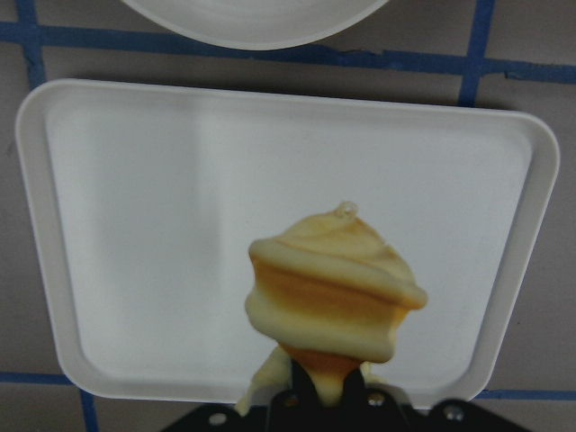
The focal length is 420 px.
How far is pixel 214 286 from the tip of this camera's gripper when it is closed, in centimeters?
13.4

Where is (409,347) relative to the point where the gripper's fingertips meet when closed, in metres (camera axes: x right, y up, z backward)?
(0.075, -0.038, -0.142)

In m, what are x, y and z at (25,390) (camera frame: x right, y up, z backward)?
(-0.200, -0.132, -0.315)

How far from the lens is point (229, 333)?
0.967 ft

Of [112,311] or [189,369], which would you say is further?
[189,369]

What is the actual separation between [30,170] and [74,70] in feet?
0.208

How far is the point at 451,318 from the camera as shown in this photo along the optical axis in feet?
0.960

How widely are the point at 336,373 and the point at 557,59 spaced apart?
215mm

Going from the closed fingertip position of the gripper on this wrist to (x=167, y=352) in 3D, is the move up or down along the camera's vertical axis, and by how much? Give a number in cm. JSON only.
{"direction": "down", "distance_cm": 4.0}

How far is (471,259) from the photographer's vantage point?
0.900 feet

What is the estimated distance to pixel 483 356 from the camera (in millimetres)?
303

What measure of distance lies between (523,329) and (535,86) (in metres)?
0.171

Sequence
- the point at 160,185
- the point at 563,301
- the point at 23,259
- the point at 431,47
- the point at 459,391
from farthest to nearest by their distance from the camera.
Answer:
1. the point at 459,391
2. the point at 563,301
3. the point at 23,259
4. the point at 160,185
5. the point at 431,47

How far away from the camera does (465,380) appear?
31.3 cm

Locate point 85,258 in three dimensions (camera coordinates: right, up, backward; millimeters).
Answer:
(-132, -28, -270)

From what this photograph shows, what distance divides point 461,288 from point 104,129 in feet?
0.806

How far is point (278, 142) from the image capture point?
24.2 cm

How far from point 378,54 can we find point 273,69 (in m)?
0.057

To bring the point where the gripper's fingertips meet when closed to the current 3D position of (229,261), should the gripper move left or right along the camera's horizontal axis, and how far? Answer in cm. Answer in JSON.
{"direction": "left", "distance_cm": 5.1}

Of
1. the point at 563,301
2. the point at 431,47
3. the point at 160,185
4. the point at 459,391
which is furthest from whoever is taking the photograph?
the point at 459,391

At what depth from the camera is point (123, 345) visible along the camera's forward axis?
29.8 centimetres

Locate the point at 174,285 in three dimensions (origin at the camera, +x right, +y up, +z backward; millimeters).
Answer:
(-77, -46, -279)

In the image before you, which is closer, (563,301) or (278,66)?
(278,66)

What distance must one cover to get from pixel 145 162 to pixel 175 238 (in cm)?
5.1

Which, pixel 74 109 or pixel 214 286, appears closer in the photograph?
pixel 74 109

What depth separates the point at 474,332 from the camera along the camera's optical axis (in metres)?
0.298

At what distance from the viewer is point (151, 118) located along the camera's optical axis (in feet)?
0.771
